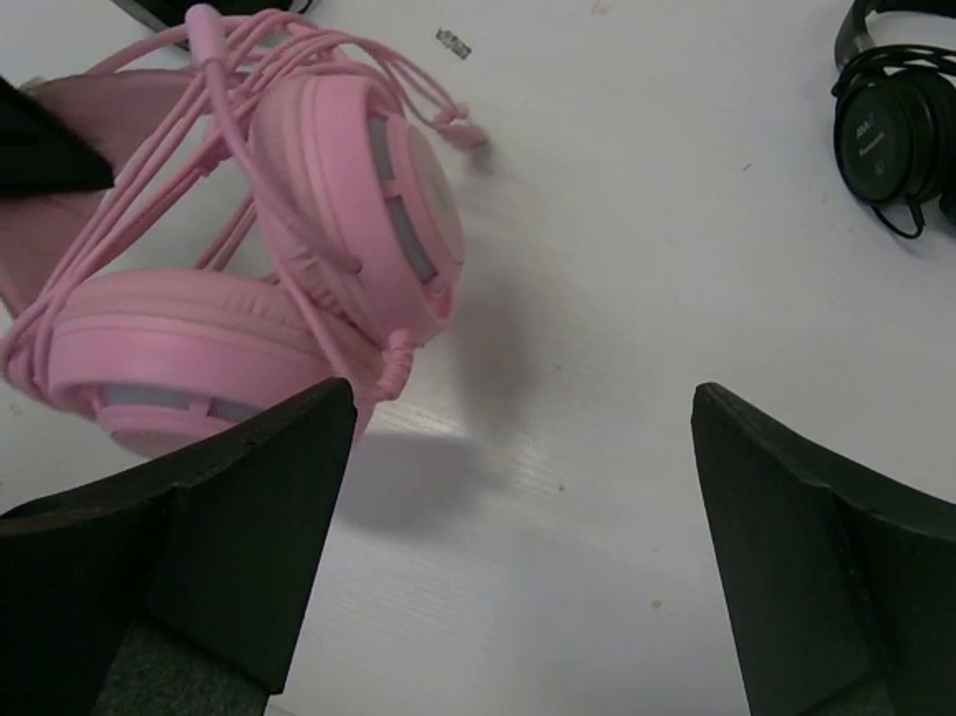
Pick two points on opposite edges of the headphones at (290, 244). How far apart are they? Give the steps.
Physical span ≈ 12.8 cm
Endpoints: (93, 215), (460, 270)
Apparent span = √((460 - 93)² + (270 - 215)²) = 371 px
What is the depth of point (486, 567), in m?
0.313
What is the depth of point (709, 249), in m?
0.361
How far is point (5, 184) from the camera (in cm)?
26.6
